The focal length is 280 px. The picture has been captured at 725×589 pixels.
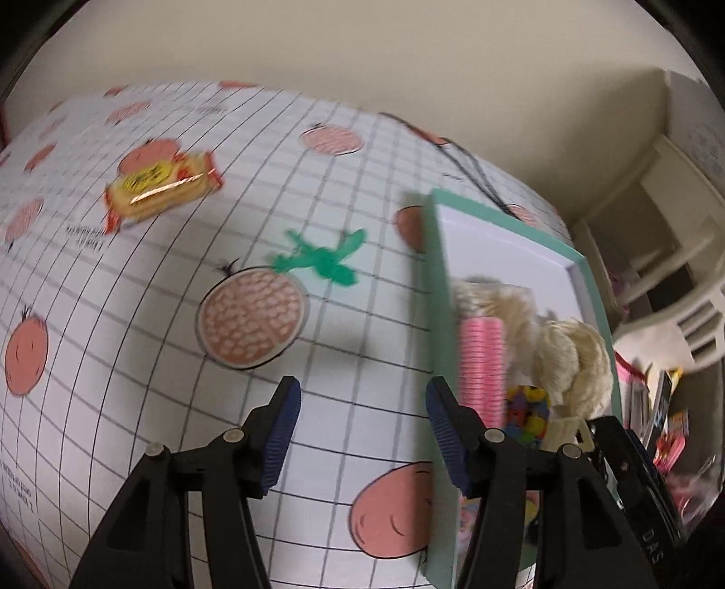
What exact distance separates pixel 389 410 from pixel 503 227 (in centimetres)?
20.0

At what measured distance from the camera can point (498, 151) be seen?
0.35 metres

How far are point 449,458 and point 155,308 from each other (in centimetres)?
16.8

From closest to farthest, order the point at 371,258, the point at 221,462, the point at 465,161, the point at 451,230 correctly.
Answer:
the point at 221,462 < the point at 371,258 < the point at 451,230 < the point at 465,161

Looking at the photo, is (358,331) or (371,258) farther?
(371,258)

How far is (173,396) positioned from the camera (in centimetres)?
11.7

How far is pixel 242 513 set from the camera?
47 mm

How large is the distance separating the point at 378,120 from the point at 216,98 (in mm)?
216

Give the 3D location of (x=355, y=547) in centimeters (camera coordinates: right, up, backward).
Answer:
(-0.4, -12.5, -10.9)

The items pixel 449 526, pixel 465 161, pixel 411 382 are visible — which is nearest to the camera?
pixel 449 526

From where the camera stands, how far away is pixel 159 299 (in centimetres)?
13.5

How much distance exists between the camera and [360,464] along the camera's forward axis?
132 millimetres

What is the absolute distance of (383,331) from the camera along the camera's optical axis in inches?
6.71

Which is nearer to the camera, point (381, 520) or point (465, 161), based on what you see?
point (381, 520)

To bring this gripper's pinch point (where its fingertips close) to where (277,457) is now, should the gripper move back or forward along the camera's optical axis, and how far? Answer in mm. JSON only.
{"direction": "back", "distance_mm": 53}

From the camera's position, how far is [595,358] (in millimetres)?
164

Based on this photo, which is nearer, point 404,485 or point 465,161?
point 404,485

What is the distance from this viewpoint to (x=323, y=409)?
14.0cm

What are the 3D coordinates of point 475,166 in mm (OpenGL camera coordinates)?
(153, 196, -315)

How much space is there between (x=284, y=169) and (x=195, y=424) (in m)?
0.20

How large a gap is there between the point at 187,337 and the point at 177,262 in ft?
0.17

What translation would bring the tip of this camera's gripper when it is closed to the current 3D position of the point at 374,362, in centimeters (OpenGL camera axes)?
(0.8, 0.5, -2.9)

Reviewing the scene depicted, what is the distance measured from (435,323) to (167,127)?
336mm

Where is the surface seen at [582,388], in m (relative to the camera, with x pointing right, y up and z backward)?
(0.170, -0.059, -0.158)

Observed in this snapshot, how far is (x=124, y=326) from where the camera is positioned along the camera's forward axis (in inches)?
4.75

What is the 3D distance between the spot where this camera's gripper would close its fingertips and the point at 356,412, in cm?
2.4

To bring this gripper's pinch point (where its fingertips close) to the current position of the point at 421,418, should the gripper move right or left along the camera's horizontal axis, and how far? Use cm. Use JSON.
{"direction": "right", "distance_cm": 3.5}
